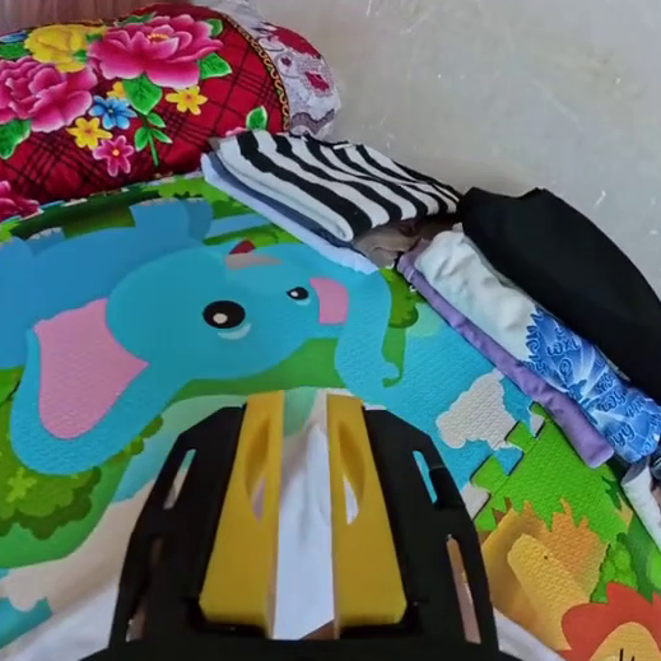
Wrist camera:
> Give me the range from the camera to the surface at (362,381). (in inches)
15.0in
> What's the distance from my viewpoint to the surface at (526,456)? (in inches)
14.1in
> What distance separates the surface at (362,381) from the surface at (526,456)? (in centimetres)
21.0cm
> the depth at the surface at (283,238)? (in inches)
21.7in
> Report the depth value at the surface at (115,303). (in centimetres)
38.1cm
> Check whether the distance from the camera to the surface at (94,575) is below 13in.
Yes
